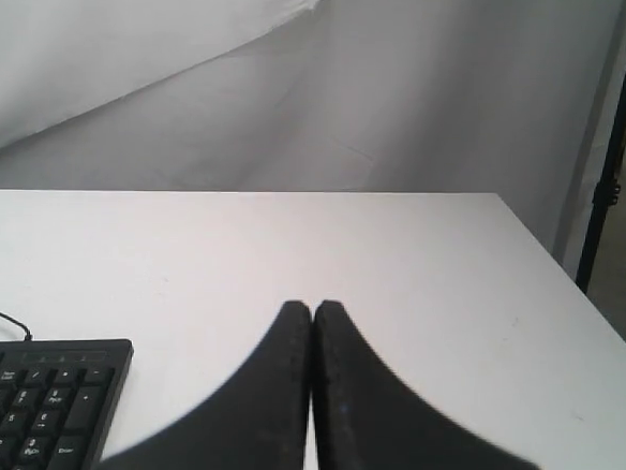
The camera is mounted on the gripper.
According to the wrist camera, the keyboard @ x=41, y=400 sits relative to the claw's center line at 0.155 m down.
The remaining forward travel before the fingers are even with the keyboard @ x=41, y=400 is 0.181 m.
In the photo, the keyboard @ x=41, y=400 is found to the left of the gripper.
